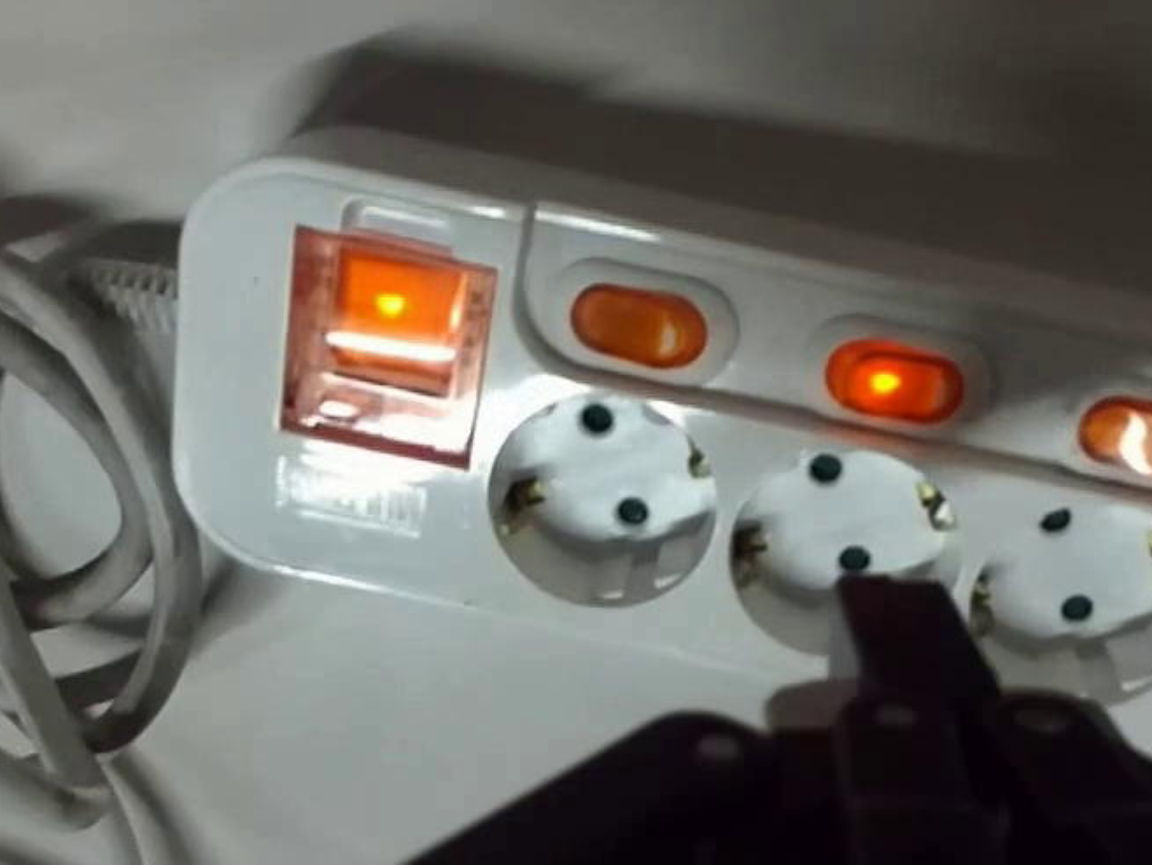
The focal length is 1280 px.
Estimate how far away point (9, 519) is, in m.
0.273
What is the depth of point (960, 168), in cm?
22.6
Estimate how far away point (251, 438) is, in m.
0.215
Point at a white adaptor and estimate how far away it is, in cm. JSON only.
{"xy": [601, 485], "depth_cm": 23.2}
